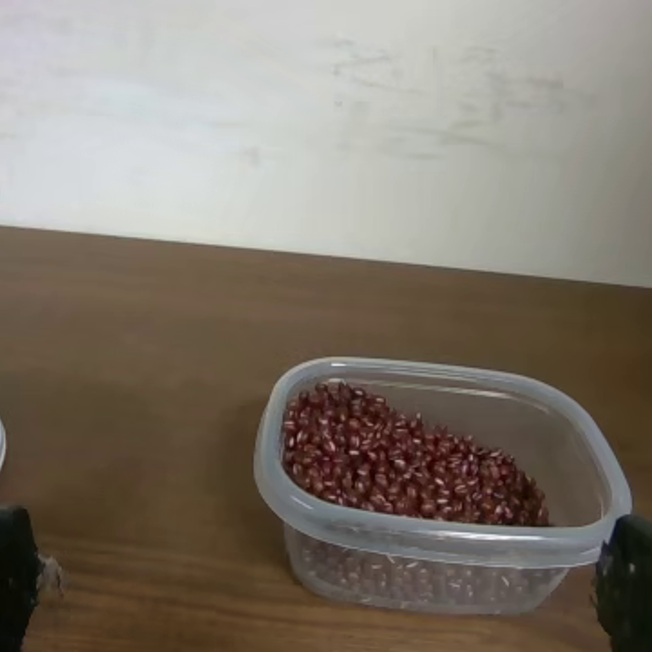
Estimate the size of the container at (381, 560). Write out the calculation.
True size ≈ 15.6 cm
Opposite edges: (255, 470), (631, 508)
Apparent size = √((631 − 255)² + (508 − 470)²) = 378 px
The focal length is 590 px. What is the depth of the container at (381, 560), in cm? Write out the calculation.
Distance = focal length × true size ÷ apparent size = 590 × 15.6 ÷ 378 = 24.3 cm
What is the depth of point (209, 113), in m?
0.567
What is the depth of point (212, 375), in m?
0.419
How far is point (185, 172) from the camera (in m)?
0.596
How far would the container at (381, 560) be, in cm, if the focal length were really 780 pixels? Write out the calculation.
Distance = focal length × true size ÷ apparent size = 780 × 15.6 ÷ 378 = 32.2 cm
